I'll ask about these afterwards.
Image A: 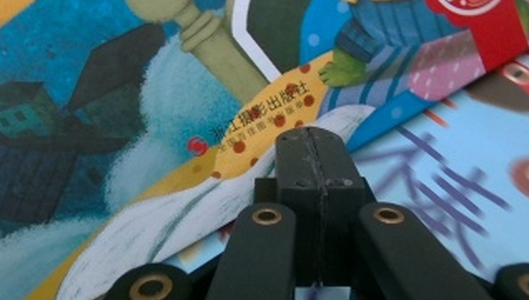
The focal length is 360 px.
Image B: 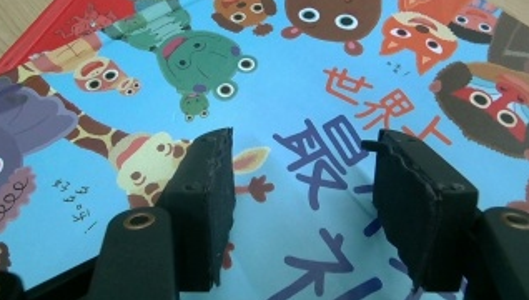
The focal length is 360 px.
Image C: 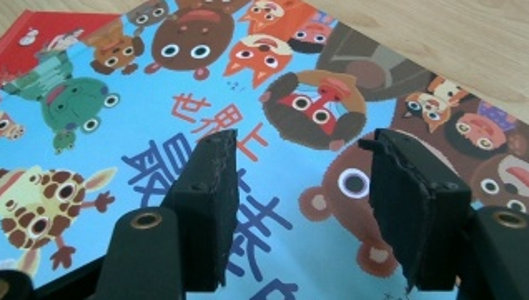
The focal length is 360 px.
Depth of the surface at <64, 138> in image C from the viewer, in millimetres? 158
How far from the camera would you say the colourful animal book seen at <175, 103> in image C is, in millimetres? 161
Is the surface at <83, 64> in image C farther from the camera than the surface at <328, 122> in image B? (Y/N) Y
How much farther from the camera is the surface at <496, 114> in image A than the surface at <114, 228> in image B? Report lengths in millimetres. 49
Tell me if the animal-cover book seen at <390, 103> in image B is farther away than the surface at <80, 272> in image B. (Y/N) Y
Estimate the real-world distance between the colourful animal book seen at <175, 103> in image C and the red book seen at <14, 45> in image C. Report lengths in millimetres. 128
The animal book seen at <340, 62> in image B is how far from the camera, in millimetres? 137
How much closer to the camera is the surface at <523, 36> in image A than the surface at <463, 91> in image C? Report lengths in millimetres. 28
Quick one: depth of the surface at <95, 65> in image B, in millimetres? 137
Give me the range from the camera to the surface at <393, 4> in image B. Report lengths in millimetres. 154
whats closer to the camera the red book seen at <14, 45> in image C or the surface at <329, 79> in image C surface at <329, 79> in image C
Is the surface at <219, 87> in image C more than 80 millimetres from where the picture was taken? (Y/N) Y
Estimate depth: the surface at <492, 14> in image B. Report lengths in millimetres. 151
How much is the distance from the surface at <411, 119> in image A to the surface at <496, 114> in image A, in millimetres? 26
